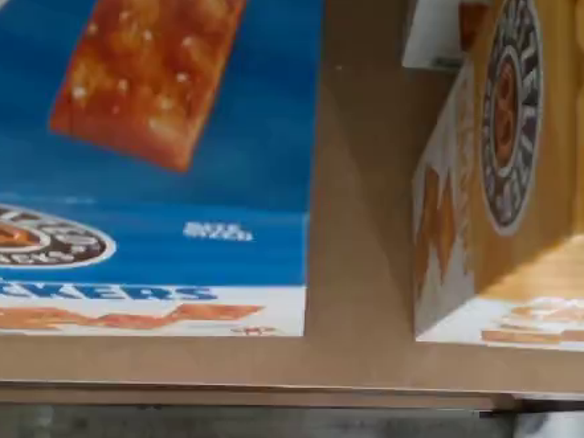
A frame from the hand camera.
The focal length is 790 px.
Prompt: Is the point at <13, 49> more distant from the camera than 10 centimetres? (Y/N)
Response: Y

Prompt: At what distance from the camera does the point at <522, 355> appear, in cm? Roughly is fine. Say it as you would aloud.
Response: Thirty-three centimetres

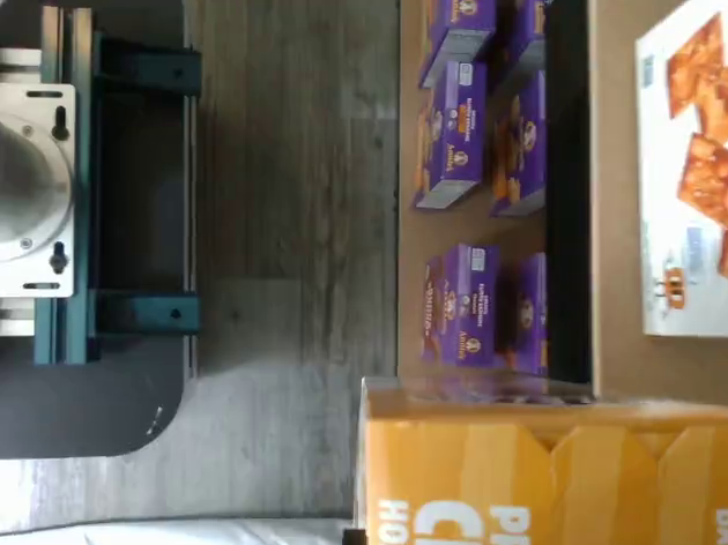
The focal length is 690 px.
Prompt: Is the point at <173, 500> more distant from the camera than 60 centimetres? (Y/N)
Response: Y

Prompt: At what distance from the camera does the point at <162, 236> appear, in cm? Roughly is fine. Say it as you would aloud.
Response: Seventy-one centimetres

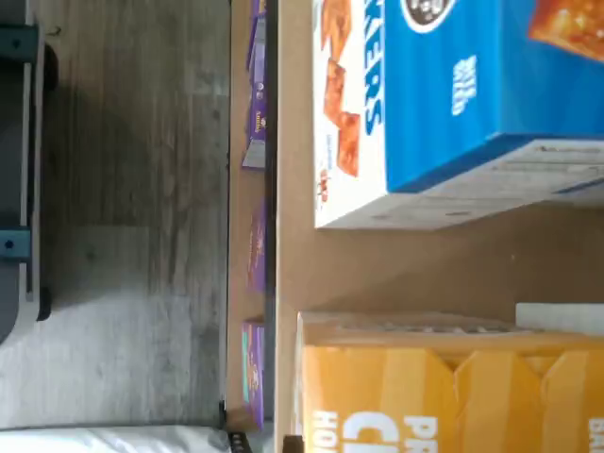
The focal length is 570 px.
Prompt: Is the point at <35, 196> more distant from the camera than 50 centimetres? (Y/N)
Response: Y

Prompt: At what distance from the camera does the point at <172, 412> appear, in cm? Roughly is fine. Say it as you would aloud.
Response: One hundred centimetres

